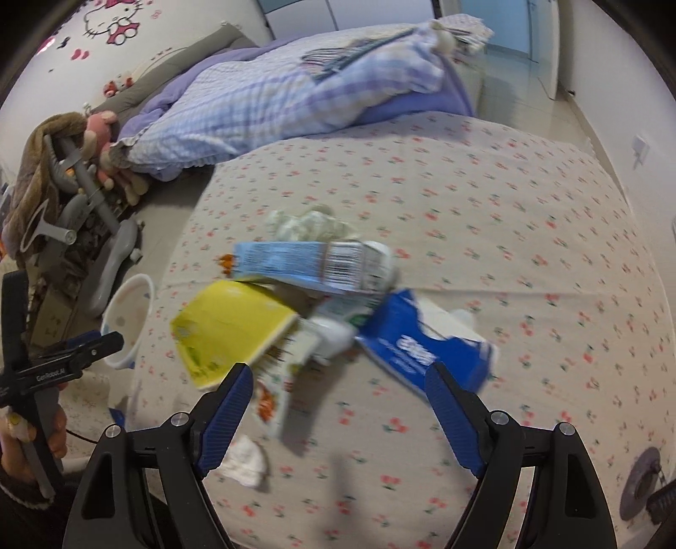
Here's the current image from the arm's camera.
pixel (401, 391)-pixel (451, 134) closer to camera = Pixel (401, 391).
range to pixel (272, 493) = 7 in.
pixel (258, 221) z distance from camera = 13 in.
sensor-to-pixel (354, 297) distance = 8 in.
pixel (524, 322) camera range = 7 in.
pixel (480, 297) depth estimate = 8 in.
